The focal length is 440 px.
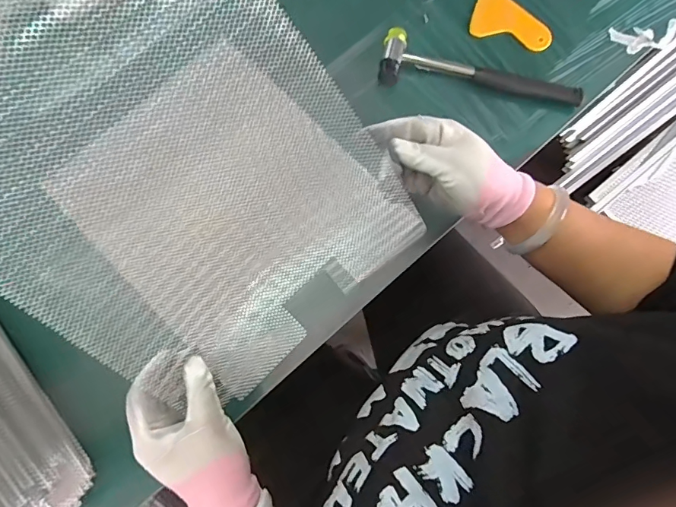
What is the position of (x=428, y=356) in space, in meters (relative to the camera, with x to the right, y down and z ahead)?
(0.073, 0.082, 0.355)

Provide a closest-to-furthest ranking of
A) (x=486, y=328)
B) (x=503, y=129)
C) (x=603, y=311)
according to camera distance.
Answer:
(x=486, y=328) → (x=603, y=311) → (x=503, y=129)

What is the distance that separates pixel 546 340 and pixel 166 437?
29.3 cm

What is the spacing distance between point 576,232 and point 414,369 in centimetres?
19.9

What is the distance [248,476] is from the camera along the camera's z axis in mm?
375

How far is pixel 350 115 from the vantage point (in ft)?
1.161

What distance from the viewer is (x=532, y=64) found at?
722 millimetres

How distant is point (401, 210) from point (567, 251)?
16.2 cm

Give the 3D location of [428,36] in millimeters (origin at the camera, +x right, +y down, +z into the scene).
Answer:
(175, -420, 835)

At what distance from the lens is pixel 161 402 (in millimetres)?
378

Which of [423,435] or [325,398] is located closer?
[423,435]

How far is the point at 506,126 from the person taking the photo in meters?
0.823

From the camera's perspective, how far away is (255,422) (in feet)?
2.220

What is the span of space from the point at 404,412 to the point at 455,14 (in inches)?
28.94

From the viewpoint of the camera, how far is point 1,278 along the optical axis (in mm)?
296

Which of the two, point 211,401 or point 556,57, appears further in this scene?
point 556,57

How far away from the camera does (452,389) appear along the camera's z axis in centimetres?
32.0

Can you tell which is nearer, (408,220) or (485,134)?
(408,220)

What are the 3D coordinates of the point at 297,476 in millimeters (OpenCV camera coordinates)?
(-60, 337, 676)

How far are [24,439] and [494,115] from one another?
839mm

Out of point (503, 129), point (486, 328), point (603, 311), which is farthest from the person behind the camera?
point (503, 129)

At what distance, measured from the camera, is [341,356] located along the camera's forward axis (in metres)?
0.903

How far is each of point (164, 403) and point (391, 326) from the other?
402 mm
